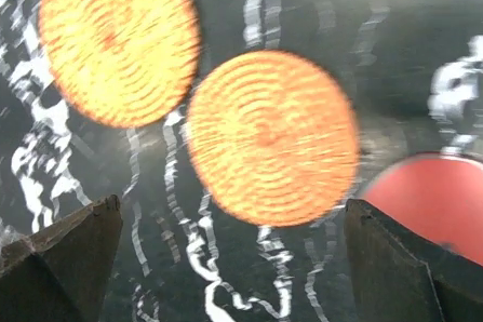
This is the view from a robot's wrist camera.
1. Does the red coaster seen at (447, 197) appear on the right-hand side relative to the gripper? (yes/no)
yes
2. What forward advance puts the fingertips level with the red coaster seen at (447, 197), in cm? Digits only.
5.1
